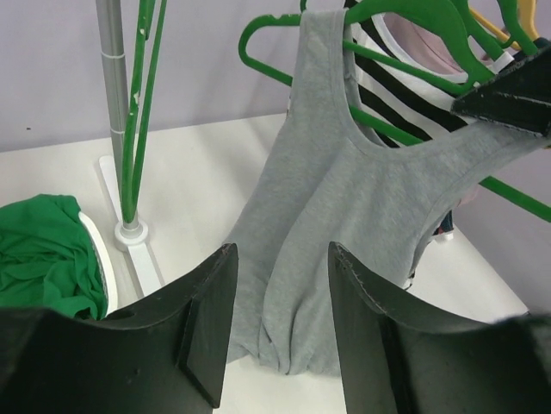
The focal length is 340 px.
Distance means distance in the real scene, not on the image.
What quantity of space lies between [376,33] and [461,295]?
0.54 meters

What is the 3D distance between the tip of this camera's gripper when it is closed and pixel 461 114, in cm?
23.7

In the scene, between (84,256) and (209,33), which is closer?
(84,256)

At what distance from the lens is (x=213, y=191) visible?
2.312ft

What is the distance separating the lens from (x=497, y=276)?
2.480 feet

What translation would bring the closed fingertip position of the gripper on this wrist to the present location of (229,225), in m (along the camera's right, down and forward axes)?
(-0.100, 0.016, 0.514)

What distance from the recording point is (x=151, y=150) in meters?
0.73

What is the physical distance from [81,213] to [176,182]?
8.54 inches

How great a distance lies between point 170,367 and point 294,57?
84.1cm

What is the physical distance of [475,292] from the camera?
0.71m

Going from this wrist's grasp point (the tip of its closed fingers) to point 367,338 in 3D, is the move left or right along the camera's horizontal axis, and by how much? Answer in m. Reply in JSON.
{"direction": "right", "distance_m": 0.020}

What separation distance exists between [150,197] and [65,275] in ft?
0.73

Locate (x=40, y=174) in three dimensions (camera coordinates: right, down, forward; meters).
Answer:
(-0.452, -0.062, 0.626)

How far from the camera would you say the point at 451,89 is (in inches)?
11.72

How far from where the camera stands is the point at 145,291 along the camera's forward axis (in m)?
0.53

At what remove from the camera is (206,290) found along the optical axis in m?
0.09

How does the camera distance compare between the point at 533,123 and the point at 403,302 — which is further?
the point at 533,123

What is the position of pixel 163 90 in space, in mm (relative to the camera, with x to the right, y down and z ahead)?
(-248, -249, 709)

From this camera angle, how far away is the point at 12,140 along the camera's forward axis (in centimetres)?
63.7

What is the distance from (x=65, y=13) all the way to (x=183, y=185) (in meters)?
0.34

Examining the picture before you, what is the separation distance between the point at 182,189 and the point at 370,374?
0.66 metres

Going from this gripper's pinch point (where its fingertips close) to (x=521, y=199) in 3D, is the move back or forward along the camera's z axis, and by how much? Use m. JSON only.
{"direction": "forward", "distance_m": 0.148}

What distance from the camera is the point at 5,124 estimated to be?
610 mm

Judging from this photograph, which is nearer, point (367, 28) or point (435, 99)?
point (435, 99)

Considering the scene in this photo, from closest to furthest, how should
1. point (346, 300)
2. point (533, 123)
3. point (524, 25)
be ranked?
point (346, 300), point (533, 123), point (524, 25)

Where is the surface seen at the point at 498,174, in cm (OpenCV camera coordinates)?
(49.9, -7.5, 75.9)

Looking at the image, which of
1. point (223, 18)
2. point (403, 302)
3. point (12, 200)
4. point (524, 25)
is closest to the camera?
point (403, 302)
